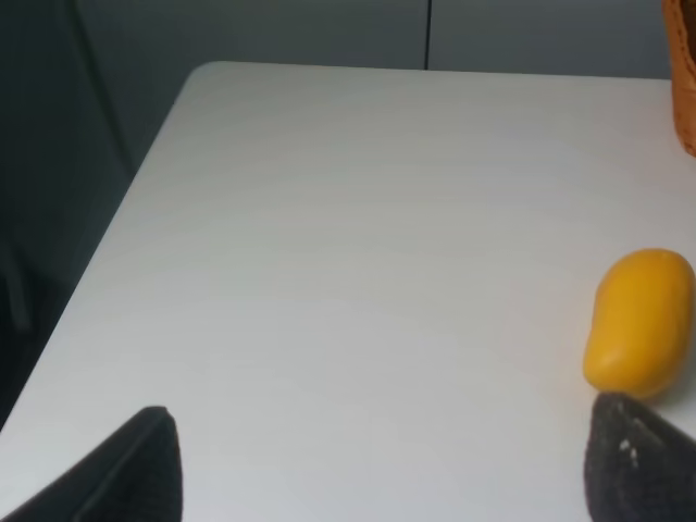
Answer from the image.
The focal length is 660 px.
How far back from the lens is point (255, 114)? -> Approximately 60 centimeters
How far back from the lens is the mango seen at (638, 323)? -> Approximately 38 centimeters
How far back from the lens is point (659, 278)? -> Approximately 39 centimeters
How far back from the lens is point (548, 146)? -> Approximately 57 centimeters
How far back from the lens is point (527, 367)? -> Approximately 41 centimeters
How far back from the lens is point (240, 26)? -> Approximately 75 centimeters
